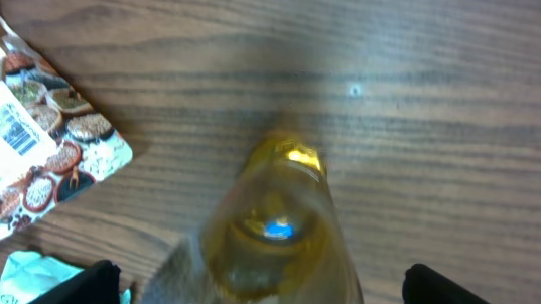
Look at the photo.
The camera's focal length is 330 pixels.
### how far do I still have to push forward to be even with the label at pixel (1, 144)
7.2 centimeters

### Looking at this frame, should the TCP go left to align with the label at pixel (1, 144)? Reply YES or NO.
YES

